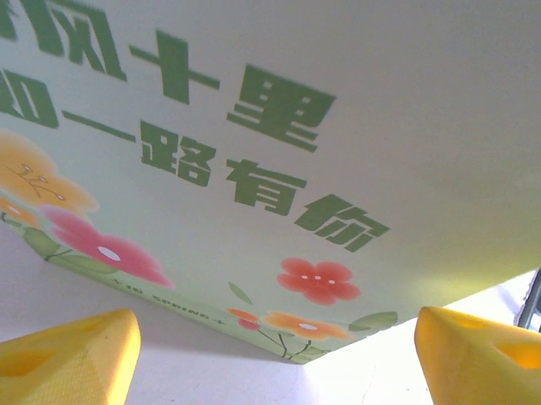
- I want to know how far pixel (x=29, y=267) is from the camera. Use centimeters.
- Around 24.0 cm
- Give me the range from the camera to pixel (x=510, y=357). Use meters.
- Around 0.070 m
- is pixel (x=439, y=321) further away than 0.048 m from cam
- Yes
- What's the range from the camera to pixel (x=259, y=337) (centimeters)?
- Around 21.7 cm
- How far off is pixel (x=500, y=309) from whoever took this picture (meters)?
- Around 0.299 m
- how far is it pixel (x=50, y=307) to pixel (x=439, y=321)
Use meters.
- Around 0.248 m
